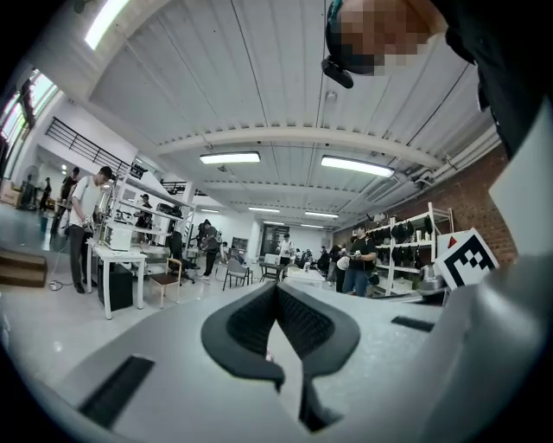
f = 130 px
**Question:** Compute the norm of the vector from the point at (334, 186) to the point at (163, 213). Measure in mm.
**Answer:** 4217 mm.

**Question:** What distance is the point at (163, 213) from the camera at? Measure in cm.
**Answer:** 233.5 cm.

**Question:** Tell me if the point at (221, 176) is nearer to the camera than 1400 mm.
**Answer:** No.

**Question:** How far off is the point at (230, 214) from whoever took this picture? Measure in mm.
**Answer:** 4954 mm.

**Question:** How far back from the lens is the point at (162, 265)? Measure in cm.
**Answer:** 272.9 cm.

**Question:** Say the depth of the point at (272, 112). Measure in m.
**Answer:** 1.462 m.

